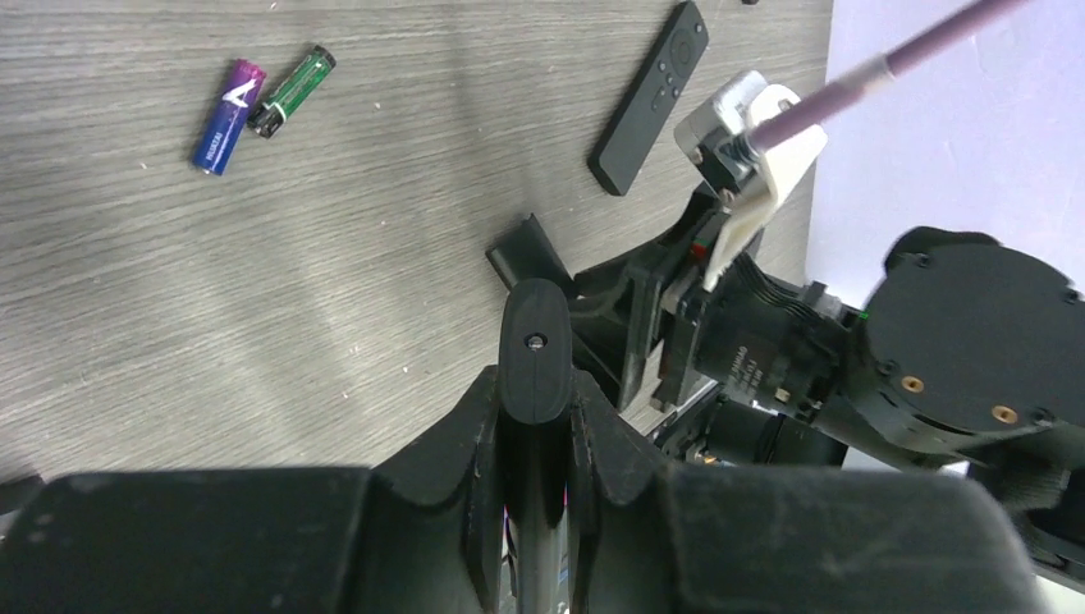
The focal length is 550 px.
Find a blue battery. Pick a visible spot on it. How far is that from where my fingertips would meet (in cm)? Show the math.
Where the fingertips would meet: at (530, 376), depth ≈ 14.9 cm
Blue battery: at (246, 77), depth ≈ 20.2 cm
Ahead = object depth − fingertip depth = 20.2 − 14.9 = 5.3 cm
Right of the fingertips ≈ -10.6 cm
Down from the fingertips ≈ -10.3 cm
Distance = √(ahead² + right² + down²) = √(5.3² + (-10.6)² + (-10.3)²) = 15.7 cm
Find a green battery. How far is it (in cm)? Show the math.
Position in the image: (292, 92)
Edges: (256, 130), (328, 53)
Span in the image = √((328 − 256)² + (130 − 53)²) = 105 px
Physical span ≈ 4.3 cm
Depth = focal length × physical span ÷ span in the image = 550 × 4.3 ÷ 105 = 22.5 cm
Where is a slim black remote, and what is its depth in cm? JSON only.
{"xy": [635, 127], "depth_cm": 37.4}
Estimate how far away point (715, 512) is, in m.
0.03
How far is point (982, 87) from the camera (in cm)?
56.1
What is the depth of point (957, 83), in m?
0.57
